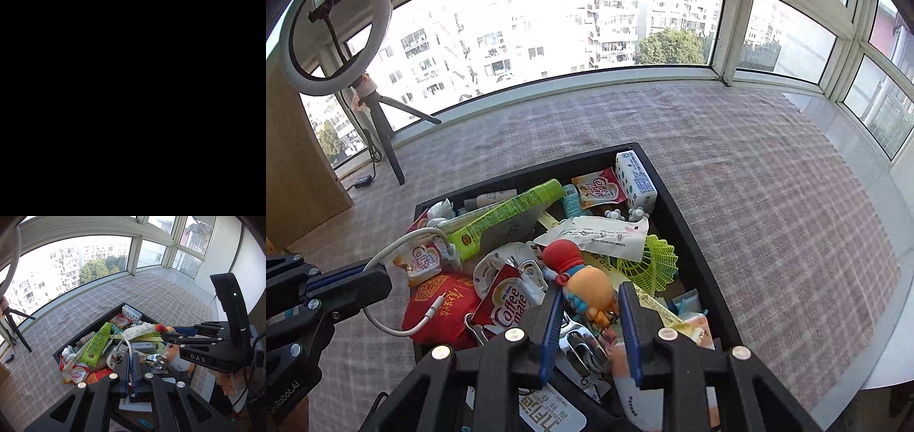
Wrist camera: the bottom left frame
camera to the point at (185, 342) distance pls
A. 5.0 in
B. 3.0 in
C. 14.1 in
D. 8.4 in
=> A
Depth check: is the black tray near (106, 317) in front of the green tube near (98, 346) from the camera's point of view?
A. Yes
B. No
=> B
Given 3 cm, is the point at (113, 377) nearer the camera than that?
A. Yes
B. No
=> B
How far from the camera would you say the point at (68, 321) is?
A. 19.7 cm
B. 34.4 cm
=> B
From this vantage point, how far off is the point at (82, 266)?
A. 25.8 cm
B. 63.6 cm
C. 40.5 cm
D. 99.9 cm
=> C
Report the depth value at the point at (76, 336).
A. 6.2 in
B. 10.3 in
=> B
